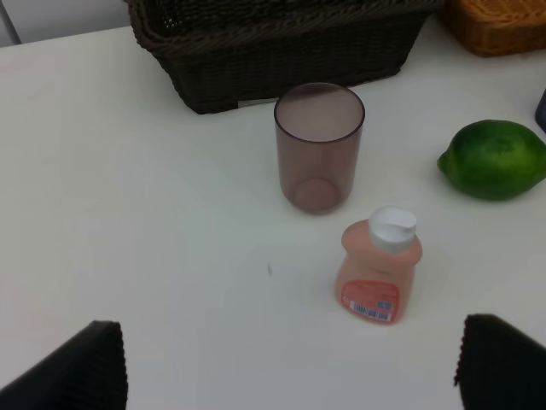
> State which side of the image the pink bottle at pixel <377, 269> should be moved toward to align with the gripper.
A. right B. left
B
> The lime at pixel <494, 159> stays where it is. Does the pink bottle at pixel <377, 269> need to be moved left or right to reach it?
A. left B. right
B
> If the robot picked up the lime at pixel <494, 159>, would it need to carry it left or right to reach the dark basket at pixel <273, 43>?
A. right B. left
B
> Approaching the dark basket at pixel <273, 43>: gripper down or up in the image?
A. down B. up
B
> Would a 30 cm advance along the gripper axis leave the fingertips short of the level of the pink bottle at pixel <377, 269>?
A. No B. Yes
A
